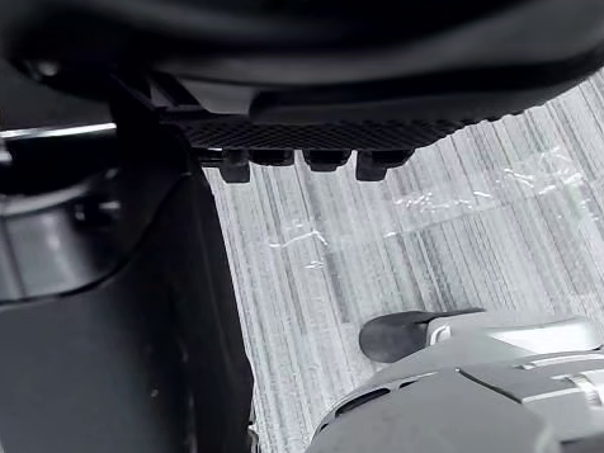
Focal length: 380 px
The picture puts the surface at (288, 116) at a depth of 7.2 cm.
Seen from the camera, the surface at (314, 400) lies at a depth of 55.4 cm.
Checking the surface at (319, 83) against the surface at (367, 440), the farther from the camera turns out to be the surface at (367, 440).
